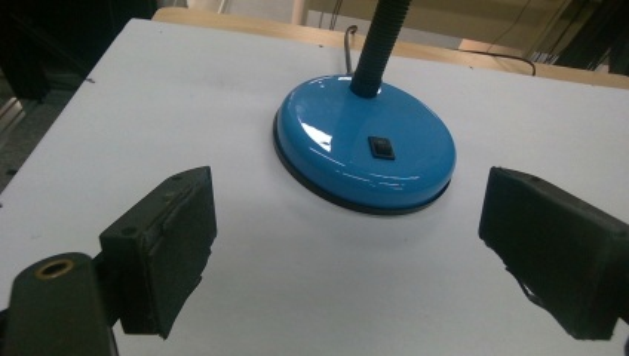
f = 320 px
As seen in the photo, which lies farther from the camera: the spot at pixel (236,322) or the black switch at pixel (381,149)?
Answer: The black switch at pixel (381,149) is deeper.
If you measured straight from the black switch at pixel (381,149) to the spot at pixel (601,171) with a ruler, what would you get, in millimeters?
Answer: About 252 millimetres.
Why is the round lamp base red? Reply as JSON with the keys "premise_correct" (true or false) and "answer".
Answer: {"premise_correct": false, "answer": "The lamp base isn't red; it is blue."}
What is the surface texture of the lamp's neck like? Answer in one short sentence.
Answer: It is ridged all along, like a flexible gooseneck.
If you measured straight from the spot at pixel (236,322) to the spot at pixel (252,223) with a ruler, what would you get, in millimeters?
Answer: Looks like 57 millimetres.
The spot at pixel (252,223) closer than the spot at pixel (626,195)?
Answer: Yes
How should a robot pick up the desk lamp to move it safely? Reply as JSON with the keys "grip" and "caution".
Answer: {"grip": "Hold it low, by the base or the bottom of the neck, and keep it upright", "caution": "Avoid pressing the switch or pulling on the cord"}
